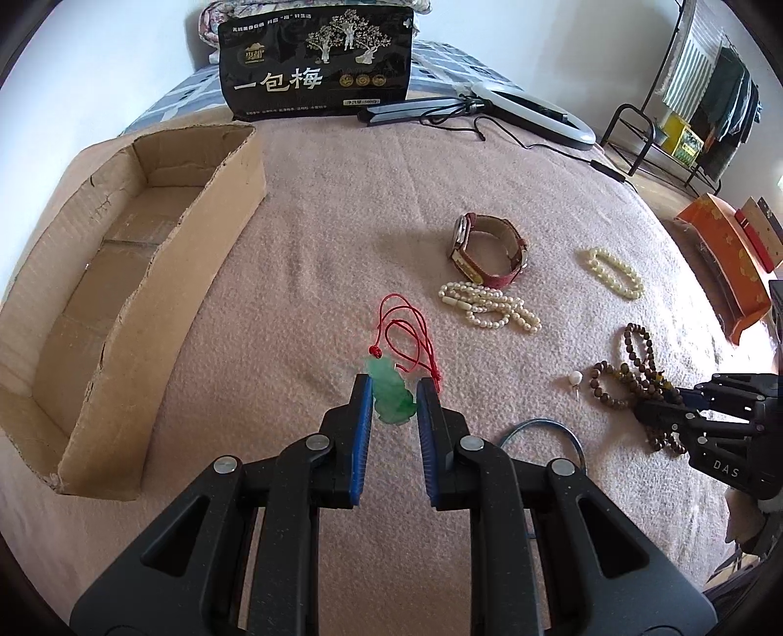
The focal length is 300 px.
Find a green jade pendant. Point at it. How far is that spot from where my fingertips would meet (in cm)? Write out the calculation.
Where the fingertips would meet: at (392, 387), depth ≈ 13.1 cm
Green jade pendant: at (390, 394), depth ≈ 11.3 cm
Forward = object depth - fingertip depth = 11.3 - 13.1 = -1.8 cm
Right of the fingertips ≈ -0.1 cm
Down from the fingertips ≈ -0.2 cm
Total distance = √(forward² + right² + down²) = √((-1.8)² + (-0.1)² + (-0.2)²) = 1.8 cm
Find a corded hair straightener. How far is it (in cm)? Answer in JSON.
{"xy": [416, 109], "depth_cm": 31.9}
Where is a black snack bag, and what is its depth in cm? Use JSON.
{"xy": [315, 64], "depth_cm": 26.2}
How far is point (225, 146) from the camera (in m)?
0.19
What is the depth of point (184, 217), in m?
0.12
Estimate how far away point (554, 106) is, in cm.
47.3
